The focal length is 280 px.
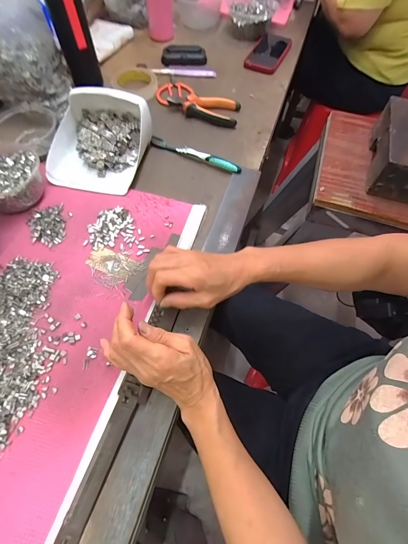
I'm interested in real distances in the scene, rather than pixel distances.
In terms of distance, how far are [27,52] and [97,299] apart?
45.1 cm

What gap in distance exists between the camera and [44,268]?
16.11 inches

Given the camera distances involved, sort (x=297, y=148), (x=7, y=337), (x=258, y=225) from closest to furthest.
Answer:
(x=7, y=337) → (x=258, y=225) → (x=297, y=148)

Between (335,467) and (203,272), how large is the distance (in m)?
0.246

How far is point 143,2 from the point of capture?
2.394ft

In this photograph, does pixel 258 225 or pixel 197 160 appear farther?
pixel 258 225

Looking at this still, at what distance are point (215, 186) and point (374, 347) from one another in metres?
0.408

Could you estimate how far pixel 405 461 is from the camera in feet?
0.746

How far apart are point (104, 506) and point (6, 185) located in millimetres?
436

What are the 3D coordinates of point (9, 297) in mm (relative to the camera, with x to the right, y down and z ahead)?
(-262, 35, 383)

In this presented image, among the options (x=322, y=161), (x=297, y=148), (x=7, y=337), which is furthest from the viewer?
(x=297, y=148)

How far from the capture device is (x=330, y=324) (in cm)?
55.9

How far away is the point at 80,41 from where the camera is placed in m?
0.542

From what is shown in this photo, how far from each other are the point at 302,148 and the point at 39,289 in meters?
1.250

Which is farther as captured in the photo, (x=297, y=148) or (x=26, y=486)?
(x=297, y=148)

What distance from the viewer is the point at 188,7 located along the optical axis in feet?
2.438

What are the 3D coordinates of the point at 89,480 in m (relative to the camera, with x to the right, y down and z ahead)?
(-0.117, 0.213, 0.291)

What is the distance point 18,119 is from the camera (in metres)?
0.554

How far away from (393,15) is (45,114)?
3.182 ft

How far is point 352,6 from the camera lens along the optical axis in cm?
77.3

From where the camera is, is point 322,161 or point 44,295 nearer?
point 44,295

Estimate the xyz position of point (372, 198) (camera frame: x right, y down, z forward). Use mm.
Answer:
(327, -143, 553)

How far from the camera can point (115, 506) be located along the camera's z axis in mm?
299
